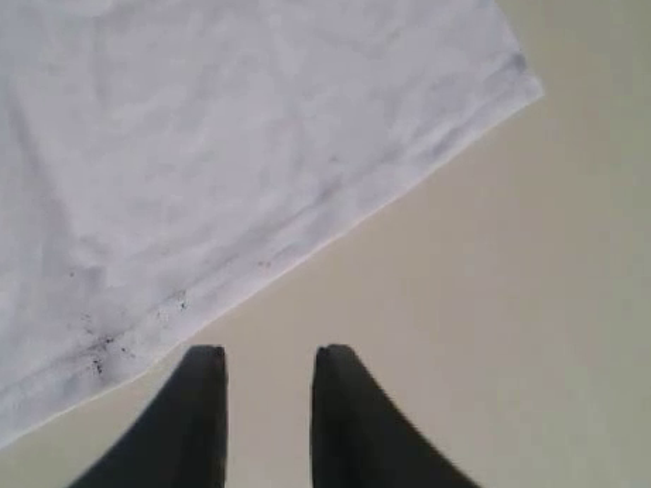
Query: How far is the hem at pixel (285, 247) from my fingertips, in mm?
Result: 204
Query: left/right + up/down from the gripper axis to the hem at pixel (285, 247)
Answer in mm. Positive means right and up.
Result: (10, -59)
